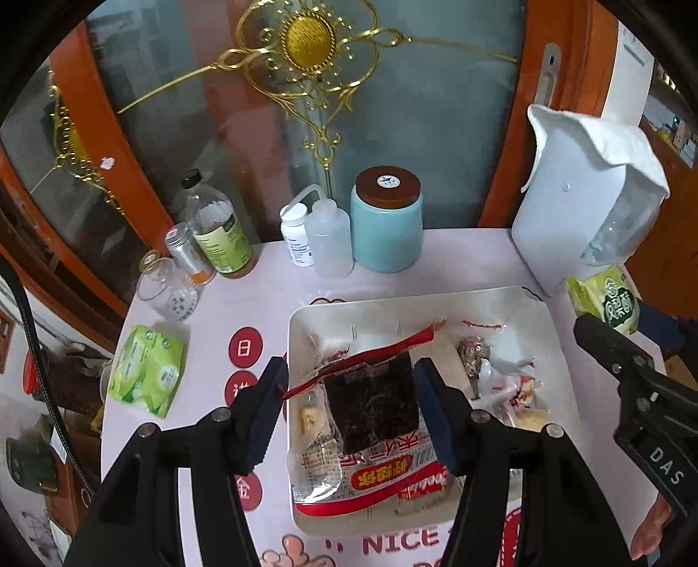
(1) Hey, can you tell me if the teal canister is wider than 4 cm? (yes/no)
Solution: yes
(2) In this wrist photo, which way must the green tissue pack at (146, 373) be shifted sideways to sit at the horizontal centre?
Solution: right
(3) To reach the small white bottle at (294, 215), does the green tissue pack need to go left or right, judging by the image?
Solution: right
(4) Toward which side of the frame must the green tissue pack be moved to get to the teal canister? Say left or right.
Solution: right
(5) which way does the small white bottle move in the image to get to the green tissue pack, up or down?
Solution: down
